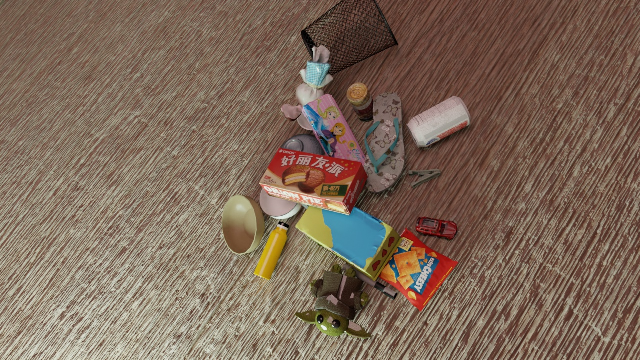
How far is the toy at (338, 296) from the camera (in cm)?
102.3
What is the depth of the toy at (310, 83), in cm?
119.7
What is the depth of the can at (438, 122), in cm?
109.7
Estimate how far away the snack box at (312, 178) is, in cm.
108.5
